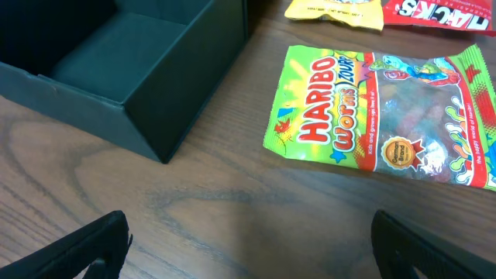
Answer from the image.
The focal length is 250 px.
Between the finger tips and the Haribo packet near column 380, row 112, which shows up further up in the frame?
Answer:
the Haribo packet near column 380, row 112
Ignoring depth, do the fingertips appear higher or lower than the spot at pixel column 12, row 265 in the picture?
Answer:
higher
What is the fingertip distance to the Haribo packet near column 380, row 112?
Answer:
approximately 170 millimeters
